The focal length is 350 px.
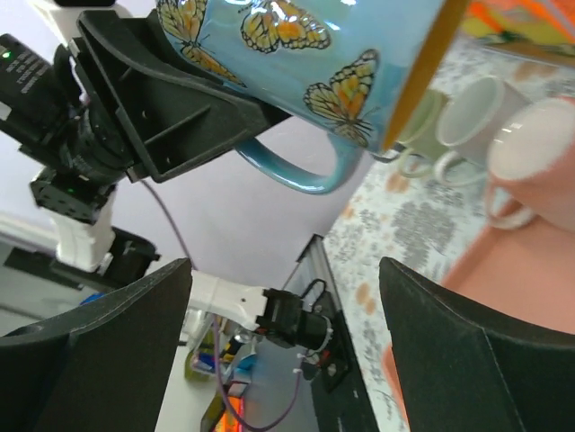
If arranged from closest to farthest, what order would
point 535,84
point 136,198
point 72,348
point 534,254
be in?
point 72,348 → point 534,254 → point 535,84 → point 136,198

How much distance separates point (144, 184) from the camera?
80.9 centimetres

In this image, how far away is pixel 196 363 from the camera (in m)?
0.997

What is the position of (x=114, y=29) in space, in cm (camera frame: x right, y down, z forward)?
(-9.6, -10.5, 19.3)

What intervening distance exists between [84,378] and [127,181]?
81.3 cm

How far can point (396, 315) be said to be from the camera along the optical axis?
0.123 m

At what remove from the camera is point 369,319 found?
55.7 centimetres

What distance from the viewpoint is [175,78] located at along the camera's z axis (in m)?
0.181

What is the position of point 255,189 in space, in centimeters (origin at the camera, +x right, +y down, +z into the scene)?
(-7.6, -7.2, 83.5)

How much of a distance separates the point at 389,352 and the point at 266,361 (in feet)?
1.625

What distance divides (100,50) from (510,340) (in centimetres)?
22.9

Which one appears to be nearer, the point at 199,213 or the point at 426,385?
the point at 426,385

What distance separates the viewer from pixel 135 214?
2.767 ft

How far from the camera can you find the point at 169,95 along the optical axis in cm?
19.8

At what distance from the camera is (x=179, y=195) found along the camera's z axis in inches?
32.64

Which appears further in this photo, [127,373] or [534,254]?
[534,254]

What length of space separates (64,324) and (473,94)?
0.464m
